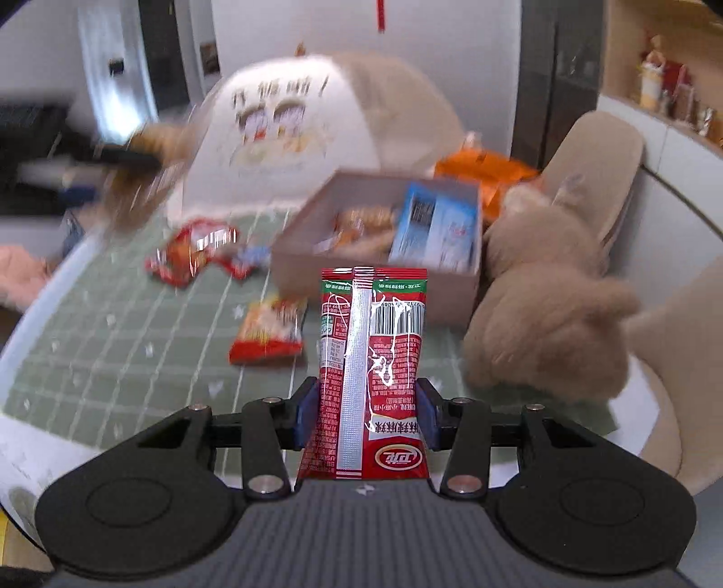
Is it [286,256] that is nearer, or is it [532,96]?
[286,256]

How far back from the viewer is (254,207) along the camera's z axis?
1.680 ft

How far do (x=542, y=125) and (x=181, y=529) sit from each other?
202.0 centimetres

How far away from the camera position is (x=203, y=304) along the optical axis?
357 mm

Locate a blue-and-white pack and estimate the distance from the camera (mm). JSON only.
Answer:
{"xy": [434, 231], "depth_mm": 360}

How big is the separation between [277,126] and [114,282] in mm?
361

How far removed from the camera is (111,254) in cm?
47.0

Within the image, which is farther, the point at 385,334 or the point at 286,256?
the point at 286,256

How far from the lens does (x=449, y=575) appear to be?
1.38 inches

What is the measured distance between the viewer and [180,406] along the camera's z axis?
26.1cm

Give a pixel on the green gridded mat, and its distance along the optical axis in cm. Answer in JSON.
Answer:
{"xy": [113, 344], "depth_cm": 31.7}

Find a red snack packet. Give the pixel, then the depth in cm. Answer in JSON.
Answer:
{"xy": [373, 362], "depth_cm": 12.1}

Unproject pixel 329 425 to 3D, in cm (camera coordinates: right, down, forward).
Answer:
(-1.2, 4.2, 11.2)

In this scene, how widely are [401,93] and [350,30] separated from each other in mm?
1462

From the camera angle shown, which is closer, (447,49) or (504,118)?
(447,49)

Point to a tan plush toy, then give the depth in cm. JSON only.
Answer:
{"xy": [546, 317], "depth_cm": 17.7}

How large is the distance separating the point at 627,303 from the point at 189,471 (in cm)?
19.9

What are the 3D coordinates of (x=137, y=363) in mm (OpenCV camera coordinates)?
(-243, 63, 296)

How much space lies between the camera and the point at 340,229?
43.3cm

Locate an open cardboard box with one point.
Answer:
(361, 255)

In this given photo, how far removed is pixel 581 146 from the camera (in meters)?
0.97

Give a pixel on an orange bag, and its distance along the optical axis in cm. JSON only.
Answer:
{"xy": [488, 174], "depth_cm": 40.9}

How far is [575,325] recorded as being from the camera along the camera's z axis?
16.8cm
